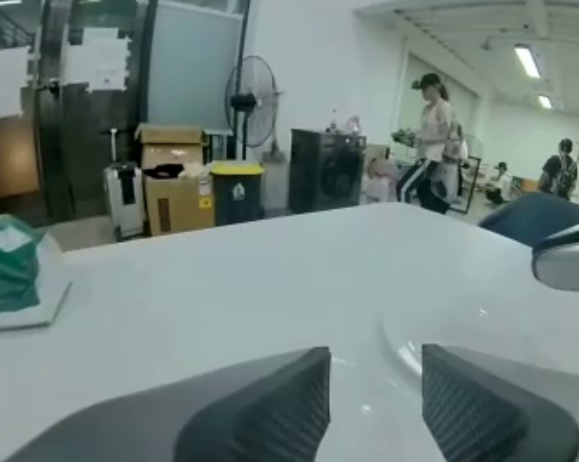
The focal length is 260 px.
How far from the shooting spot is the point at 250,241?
0.42m

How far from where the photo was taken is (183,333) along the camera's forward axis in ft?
0.77

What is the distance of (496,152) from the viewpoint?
14.005 feet

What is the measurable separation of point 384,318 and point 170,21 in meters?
2.99

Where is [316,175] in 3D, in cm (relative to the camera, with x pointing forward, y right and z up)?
(234.5, 23.1, 50.3)

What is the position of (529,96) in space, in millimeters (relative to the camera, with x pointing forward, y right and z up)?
(3299, 4440, 2677)

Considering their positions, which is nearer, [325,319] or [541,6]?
[325,319]

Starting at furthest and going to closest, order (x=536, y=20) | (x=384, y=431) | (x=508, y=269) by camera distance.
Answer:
(x=536, y=20) > (x=508, y=269) > (x=384, y=431)

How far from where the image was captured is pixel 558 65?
210.4cm

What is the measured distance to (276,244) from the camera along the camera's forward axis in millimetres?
407

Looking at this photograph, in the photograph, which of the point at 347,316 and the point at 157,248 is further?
the point at 157,248

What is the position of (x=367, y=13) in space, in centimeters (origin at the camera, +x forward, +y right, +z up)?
(249.3, 75.9, 263.1)

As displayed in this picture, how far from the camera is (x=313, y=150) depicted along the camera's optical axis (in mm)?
2324

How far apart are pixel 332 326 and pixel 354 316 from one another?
2.8cm

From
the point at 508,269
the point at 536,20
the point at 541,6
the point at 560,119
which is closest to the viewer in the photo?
the point at 508,269

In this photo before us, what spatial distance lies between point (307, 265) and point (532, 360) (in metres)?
0.28

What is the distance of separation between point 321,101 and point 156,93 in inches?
66.64

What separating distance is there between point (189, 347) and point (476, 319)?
0.28 m

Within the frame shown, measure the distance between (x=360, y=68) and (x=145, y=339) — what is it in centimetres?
348.5

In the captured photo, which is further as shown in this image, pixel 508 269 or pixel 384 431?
pixel 508 269

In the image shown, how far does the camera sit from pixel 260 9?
6.925 feet

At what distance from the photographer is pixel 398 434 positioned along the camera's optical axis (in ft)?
0.45

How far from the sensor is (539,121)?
3.40 m
